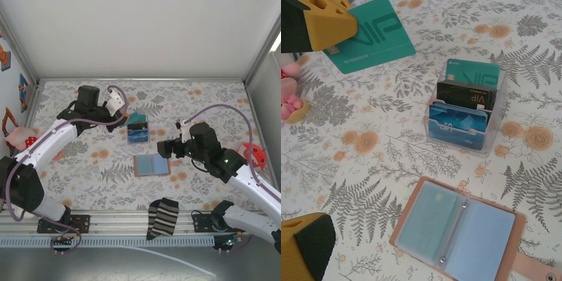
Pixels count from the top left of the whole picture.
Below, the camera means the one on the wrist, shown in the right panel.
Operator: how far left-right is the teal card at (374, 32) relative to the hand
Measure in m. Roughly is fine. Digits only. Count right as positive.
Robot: -0.06
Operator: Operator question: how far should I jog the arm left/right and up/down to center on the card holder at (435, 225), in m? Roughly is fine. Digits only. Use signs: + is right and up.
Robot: [-0.02, -0.17]
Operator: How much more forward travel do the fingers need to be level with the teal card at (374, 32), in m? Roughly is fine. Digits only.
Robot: 0.15
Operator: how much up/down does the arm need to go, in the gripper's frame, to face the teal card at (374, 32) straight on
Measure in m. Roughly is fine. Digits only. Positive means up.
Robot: 0.07
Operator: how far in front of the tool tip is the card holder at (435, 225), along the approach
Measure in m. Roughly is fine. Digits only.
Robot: 0.16
